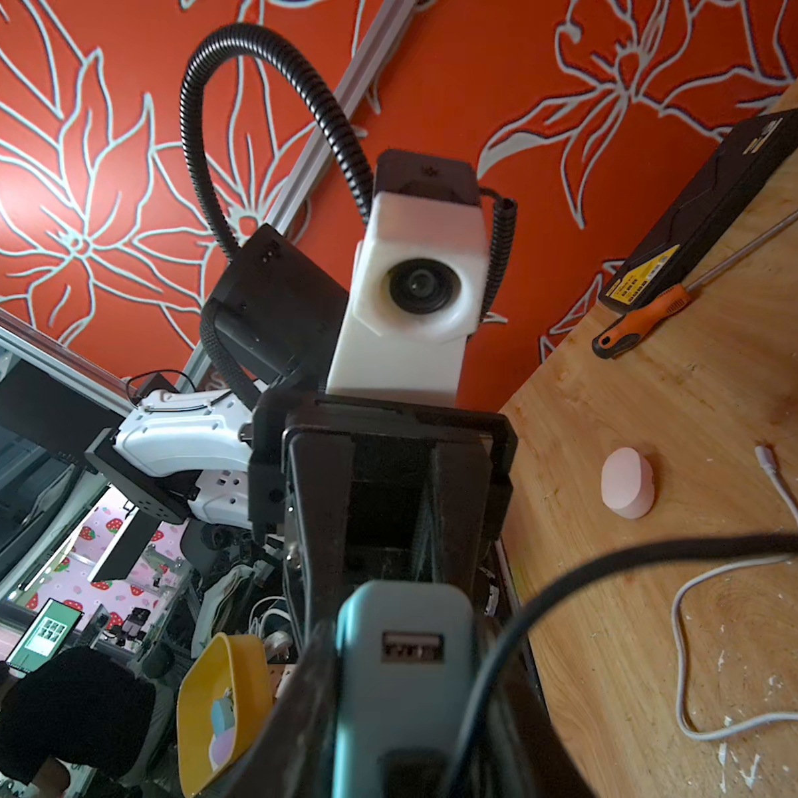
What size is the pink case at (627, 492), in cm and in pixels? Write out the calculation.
Real span ~ 6.1 cm
Edges: (624, 447), (630, 519)
Span in the image = sqrt((630 - 624)**2 + (519 - 447)**2) = 72 px
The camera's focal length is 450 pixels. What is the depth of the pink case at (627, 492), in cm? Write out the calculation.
Distance = focal length * real span / span in the image = 450 * 6.1 / 72 = 38.1 cm
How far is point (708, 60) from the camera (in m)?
0.563
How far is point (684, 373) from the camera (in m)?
0.437
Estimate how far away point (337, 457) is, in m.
0.152
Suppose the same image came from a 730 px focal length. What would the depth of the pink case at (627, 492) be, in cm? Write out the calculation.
Distance = focal length * real span / span in the image = 730 * 6.1 / 72 = 61.8 cm
